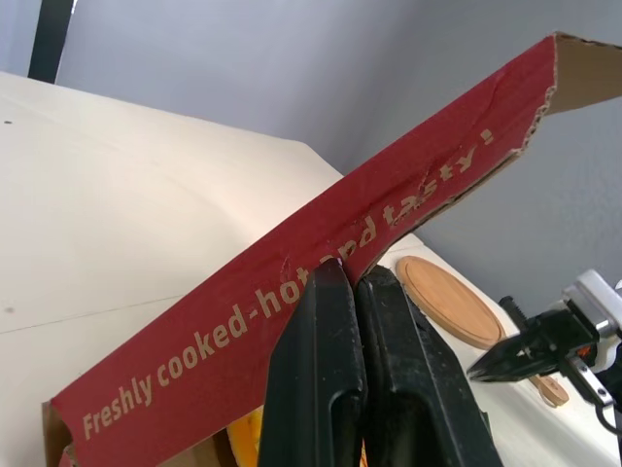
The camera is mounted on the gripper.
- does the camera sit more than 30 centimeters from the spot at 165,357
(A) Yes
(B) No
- (B)
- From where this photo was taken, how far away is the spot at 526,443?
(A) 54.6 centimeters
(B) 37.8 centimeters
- (B)
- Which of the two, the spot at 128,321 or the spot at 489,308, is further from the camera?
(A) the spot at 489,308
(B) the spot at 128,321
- (A)
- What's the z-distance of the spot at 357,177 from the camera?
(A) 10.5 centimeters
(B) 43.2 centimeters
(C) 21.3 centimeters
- (A)
